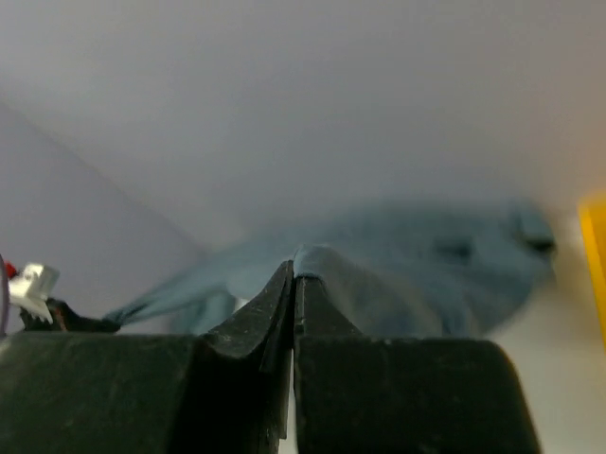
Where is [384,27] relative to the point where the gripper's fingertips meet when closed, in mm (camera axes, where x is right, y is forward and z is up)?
(77, 207, 209)

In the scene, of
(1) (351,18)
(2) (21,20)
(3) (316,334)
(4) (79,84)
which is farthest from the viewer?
(4) (79,84)

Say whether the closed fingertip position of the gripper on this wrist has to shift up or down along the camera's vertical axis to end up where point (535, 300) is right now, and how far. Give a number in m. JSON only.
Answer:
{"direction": "down", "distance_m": 0.084}

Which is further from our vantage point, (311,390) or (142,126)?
(142,126)

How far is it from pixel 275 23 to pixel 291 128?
0.461ft

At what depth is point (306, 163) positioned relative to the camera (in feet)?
1.795

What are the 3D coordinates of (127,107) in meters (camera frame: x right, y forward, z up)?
(-0.282, 0.568, 0.181)

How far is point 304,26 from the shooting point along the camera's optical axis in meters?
0.378

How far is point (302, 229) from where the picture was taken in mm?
703

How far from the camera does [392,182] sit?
52.7 cm

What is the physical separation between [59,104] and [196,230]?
355mm

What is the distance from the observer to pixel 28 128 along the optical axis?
71.5 centimetres

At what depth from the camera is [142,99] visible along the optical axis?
54.2cm

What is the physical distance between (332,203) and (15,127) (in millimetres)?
621

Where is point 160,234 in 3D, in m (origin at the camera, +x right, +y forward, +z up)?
(-0.365, 0.902, -0.022)

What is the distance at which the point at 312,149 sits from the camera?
522 mm

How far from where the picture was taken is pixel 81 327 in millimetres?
540

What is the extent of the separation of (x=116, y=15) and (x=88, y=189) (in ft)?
1.517

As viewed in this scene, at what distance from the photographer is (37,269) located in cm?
47.6

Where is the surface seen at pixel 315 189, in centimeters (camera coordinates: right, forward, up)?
(0.8, 59.3, 5.6)

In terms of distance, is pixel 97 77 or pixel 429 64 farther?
pixel 97 77

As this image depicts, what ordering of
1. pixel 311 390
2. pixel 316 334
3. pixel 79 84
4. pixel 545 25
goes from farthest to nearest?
1. pixel 79 84
2. pixel 545 25
3. pixel 316 334
4. pixel 311 390

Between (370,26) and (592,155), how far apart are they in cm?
27.9

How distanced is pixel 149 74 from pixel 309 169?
25.4cm

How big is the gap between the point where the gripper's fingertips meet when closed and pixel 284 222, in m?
0.558

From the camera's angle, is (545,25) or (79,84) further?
(79,84)

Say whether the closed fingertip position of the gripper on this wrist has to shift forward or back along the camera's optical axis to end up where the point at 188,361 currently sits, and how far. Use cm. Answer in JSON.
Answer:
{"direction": "back", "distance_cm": 11.5}
